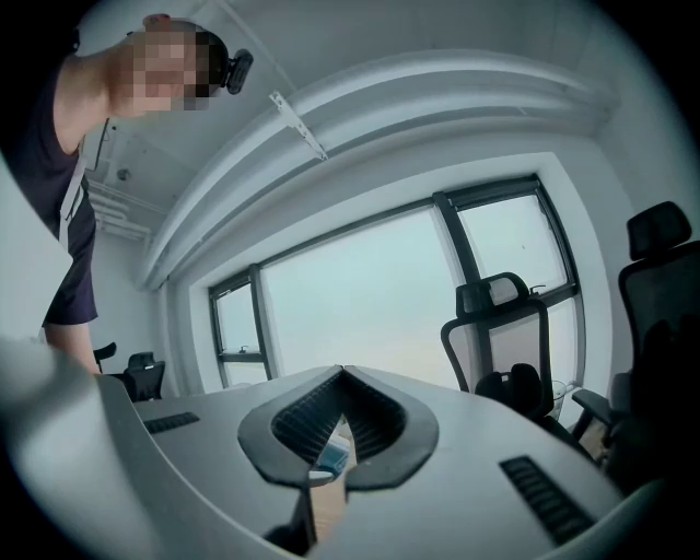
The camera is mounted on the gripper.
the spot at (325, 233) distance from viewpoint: 117.2 cm
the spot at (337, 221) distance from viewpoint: 105.5 cm
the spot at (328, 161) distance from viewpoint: 80.3 cm
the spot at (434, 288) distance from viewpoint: 97.3 cm
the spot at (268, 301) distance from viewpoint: 133.8 cm
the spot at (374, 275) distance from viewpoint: 109.1 cm
